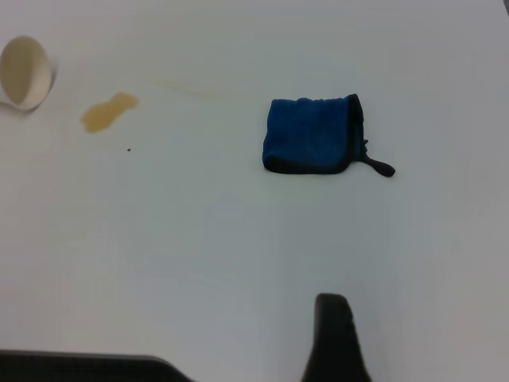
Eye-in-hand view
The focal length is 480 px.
**Question:** I'd like the distance from the camera to the blue rag. Give it in cm. Digits only.
**Answer:** 58.6

**Question:** longest dimension the tea stain
Give it in cm. Digits only.
**Answer:** 7.8

**Question:** In this picture, how far from the camera is the tea stain in cm? Digits only.
**Answer:** 63.0

